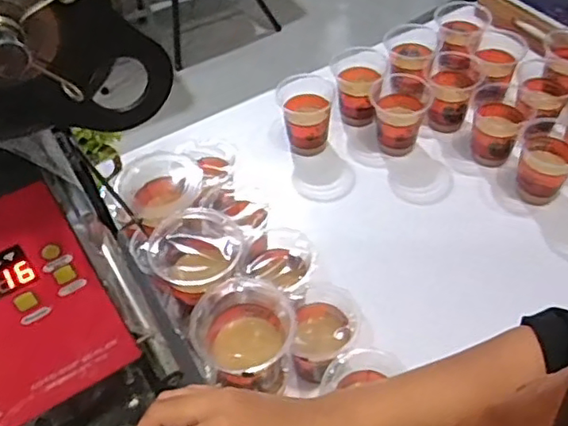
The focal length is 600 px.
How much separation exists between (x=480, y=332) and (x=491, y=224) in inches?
6.10

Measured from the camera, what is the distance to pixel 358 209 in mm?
869

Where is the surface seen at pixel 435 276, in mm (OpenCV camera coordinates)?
(203, 85, 798)

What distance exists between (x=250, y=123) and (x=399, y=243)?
0.329 metres

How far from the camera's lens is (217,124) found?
965 mm

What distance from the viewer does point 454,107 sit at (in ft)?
2.913

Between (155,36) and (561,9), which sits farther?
(155,36)

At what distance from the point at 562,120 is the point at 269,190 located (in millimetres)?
436

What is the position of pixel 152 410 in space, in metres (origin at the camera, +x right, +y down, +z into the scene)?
(-0.086, 0.130, 0.404)

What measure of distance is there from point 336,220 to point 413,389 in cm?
44.0

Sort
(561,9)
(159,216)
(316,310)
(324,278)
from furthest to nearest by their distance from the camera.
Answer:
(561,9) → (324,278) → (316,310) → (159,216)

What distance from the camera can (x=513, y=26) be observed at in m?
1.027

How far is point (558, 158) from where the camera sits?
0.825m

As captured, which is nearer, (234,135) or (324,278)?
(324,278)

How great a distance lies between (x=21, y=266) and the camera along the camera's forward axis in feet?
1.265

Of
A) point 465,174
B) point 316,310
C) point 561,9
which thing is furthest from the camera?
point 561,9

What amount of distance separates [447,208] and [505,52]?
0.296 meters

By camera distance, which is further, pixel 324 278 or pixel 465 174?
pixel 465 174

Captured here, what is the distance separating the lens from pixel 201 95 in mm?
2422

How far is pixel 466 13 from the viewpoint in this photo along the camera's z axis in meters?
1.053

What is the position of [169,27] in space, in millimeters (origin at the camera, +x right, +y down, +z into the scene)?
(-453, -736, 2409)

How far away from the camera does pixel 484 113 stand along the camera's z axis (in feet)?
2.880

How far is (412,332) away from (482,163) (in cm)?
28.8
